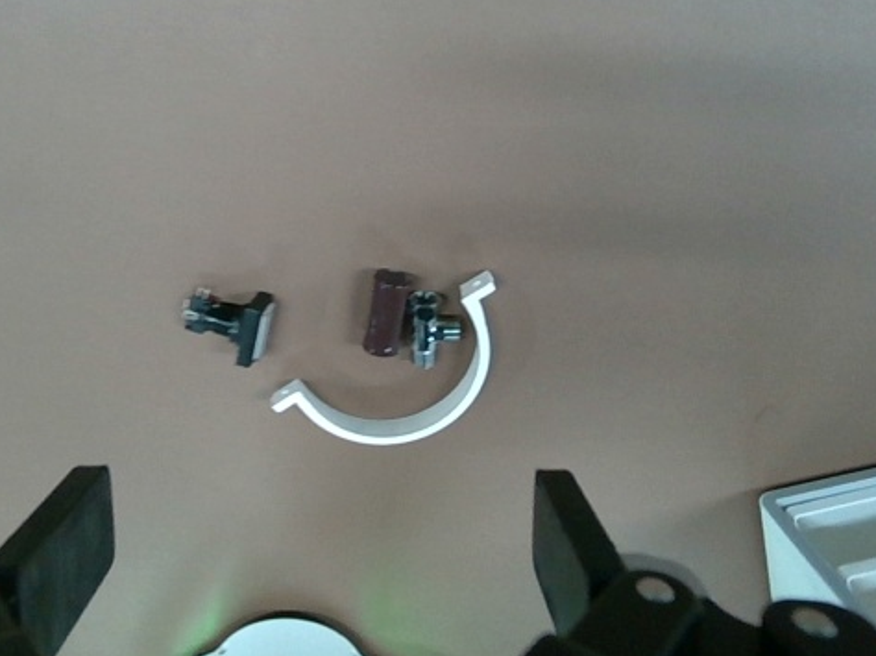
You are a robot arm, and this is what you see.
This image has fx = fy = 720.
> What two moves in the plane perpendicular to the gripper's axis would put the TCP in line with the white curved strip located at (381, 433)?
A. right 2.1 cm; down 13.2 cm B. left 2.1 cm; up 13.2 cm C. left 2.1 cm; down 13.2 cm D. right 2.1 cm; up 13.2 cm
A
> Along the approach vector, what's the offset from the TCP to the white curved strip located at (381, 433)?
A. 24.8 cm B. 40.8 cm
B
